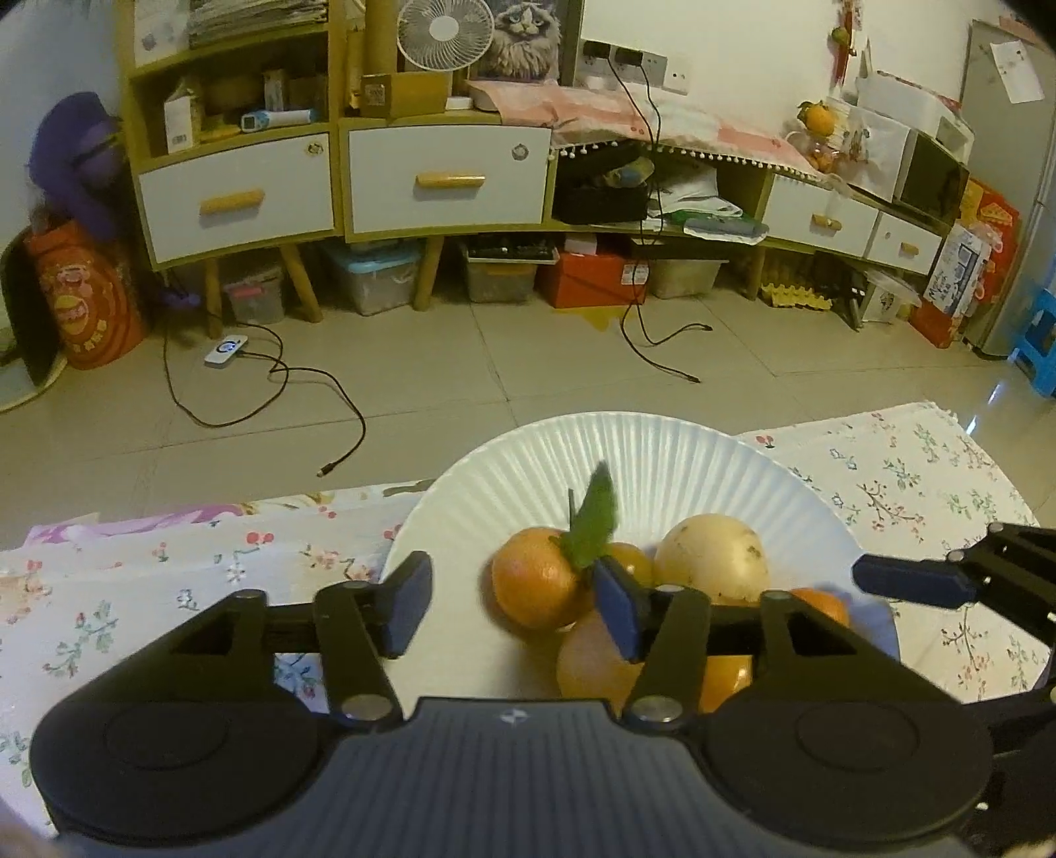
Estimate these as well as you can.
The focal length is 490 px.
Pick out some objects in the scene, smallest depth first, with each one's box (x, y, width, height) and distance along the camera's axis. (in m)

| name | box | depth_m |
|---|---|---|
| pale yellow round fruit | [653, 514, 117, 89] | 0.168 |
| white ribbed plate | [383, 412, 515, 300] | 0.225 |
| white wooden cabinet | [138, 133, 196, 132] | 0.687 |
| white wooden cabinet | [346, 125, 204, 109] | 0.758 |
| white remote control | [205, 335, 43, 33] | 0.839 |
| clear plastic storage bin | [222, 265, 62, 60] | 0.867 |
| clear plastic storage bin | [323, 240, 99, 75] | 0.915 |
| clear plastic storage bin | [461, 236, 97, 67] | 0.976 |
| red cardboard box | [537, 249, 112, 60] | 1.008 |
| clear plastic storage bin | [650, 259, 78, 40] | 1.081 |

